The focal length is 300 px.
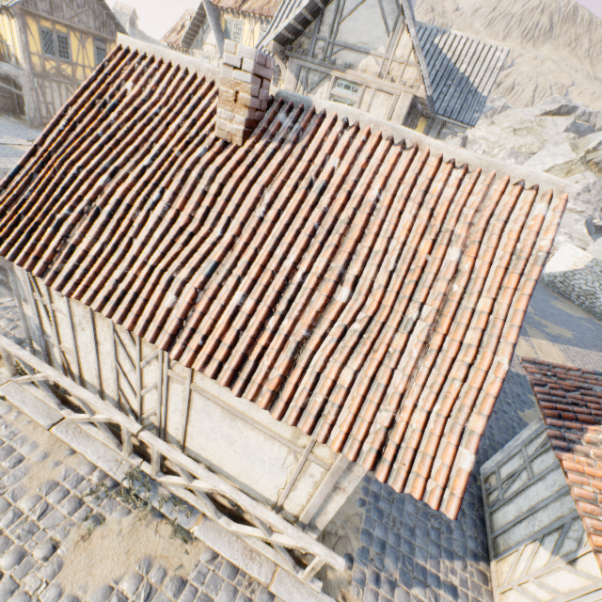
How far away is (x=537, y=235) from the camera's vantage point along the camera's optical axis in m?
3.84

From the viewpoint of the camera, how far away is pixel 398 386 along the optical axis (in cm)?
345

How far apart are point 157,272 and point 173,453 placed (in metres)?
2.74

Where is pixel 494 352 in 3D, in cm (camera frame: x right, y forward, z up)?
(223, 347, -59)

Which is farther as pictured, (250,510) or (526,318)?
(526,318)

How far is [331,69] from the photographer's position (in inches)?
360

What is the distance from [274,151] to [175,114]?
186 centimetres

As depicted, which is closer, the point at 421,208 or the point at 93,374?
the point at 421,208

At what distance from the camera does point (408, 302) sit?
12.2ft

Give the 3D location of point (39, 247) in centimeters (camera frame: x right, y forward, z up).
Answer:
(-377, 435, 77)

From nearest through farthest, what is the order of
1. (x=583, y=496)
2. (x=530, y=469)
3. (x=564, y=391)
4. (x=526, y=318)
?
(x=583, y=496) < (x=564, y=391) < (x=530, y=469) < (x=526, y=318)

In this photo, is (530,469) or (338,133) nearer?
(338,133)

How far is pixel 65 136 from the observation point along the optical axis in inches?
195

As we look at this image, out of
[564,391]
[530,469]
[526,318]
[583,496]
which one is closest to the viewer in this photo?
[583,496]

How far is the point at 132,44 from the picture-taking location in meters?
5.40

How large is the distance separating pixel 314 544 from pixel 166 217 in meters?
5.00

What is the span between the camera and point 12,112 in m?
20.2

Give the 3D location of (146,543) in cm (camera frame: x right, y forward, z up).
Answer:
(-233, 453, -365)

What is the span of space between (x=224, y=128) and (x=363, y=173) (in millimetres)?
2230

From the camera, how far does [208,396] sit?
4.05 m

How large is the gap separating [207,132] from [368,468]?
204 inches

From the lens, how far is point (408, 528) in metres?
5.74

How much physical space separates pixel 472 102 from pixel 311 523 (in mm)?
14892
